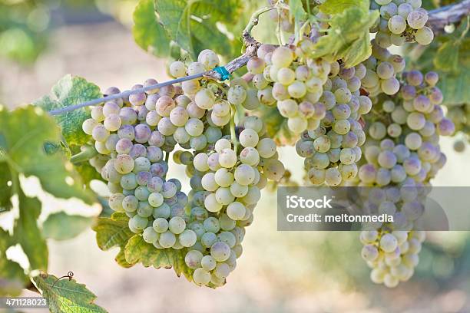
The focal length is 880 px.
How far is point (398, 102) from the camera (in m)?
0.726
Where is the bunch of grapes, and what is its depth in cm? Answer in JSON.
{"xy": [202, 158], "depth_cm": 61.3}
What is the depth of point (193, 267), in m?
0.615
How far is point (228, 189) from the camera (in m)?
0.605
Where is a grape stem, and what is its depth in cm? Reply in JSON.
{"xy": [233, 128], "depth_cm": 61.2}
